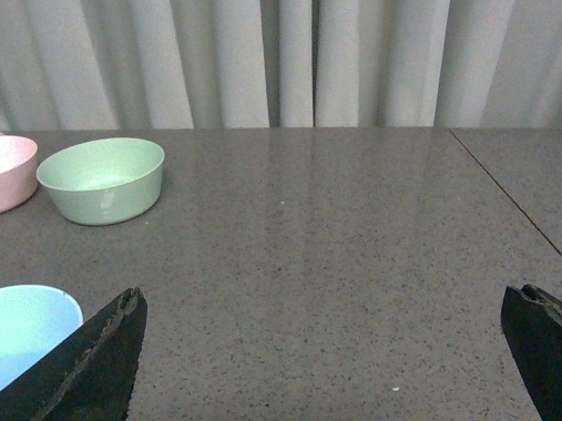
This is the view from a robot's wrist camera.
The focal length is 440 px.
How far does the camera sit from the point at [518, 273] in millimetres? A rough figure will do. Just the number.
351
In the actual world, the point at [518, 273] is how far from the point at [67, 100] in millimetres? A rough figure will do. Just the number.
587
Depth to the point at [353, 219], please. Measure in millimetres. A rough figure will do. Just the number.
418
What's the z-distance of the point at [258, 176] from the camera in millimetres? A rough figure will do. Just the number.
496
Hey, which is nearer the camera, the point at [462, 124] or the point at [215, 253]?
point at [215, 253]
the point at [67, 100] or the point at [382, 368] nearer to camera
point at [382, 368]
